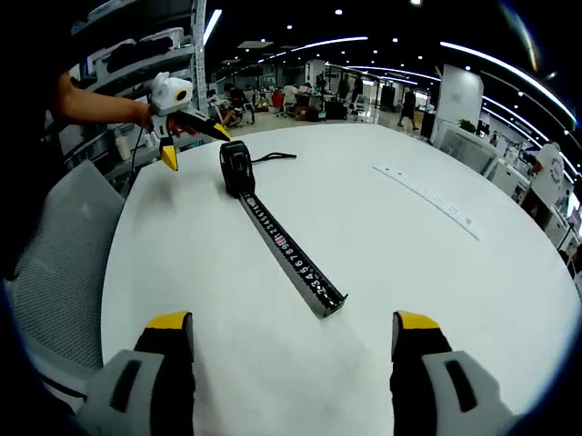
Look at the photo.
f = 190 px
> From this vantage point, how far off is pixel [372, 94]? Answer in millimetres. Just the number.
4815
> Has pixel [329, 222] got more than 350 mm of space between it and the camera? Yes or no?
no
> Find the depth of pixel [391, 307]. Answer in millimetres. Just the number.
167
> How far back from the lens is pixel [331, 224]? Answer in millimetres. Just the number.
264
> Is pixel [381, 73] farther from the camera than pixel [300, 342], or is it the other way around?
pixel [381, 73]
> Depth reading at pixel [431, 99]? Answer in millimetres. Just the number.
3650
